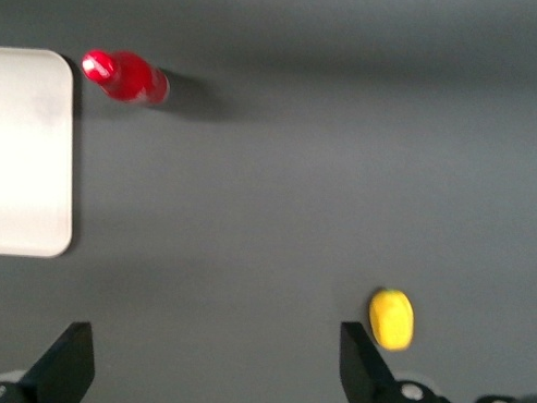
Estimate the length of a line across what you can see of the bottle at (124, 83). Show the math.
Real span ≈ 4.8 cm
Edge pixels: (123, 101), (127, 52)
Span in pixels = √((127 − 123)² + (101 − 52)²) = 49 px
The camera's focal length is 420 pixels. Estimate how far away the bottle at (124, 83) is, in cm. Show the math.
Distance = focal length × real span ÷ span in pixels = 420 × 4.8 ÷ 49 = 41.1 cm
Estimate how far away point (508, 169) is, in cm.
55.6
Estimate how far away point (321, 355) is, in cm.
59.0
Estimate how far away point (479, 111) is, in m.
0.546
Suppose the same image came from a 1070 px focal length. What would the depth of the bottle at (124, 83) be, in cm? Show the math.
Distance = focal length × real span ÷ span in pixels = 1070 × 4.8 ÷ 49 = 104.8 cm
